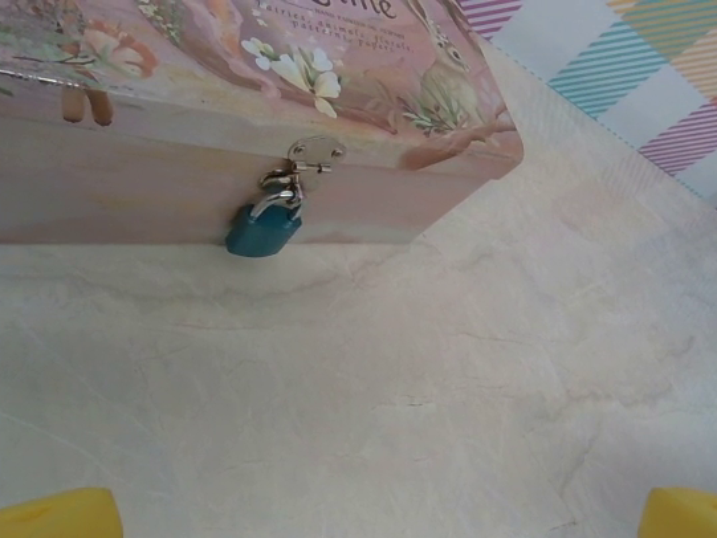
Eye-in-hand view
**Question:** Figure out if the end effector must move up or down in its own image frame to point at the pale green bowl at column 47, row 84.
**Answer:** no pale green bowl in view

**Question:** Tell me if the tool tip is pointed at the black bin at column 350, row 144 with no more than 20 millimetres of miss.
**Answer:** no black bin in view

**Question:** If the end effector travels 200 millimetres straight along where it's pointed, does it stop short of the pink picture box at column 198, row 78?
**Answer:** no

